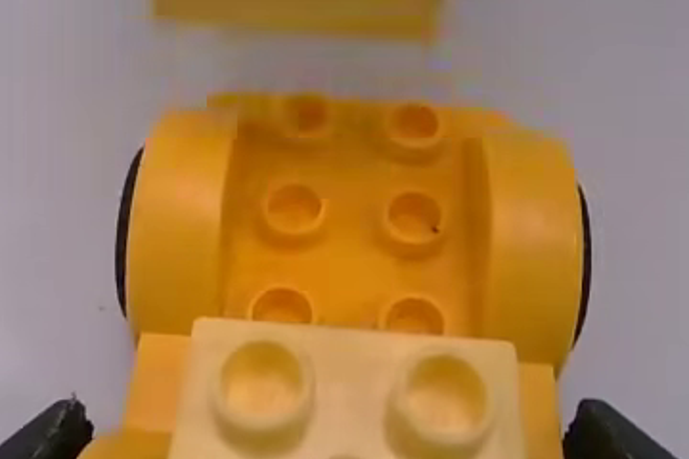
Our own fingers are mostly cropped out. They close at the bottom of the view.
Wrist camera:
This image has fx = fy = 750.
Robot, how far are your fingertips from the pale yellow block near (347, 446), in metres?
0.031

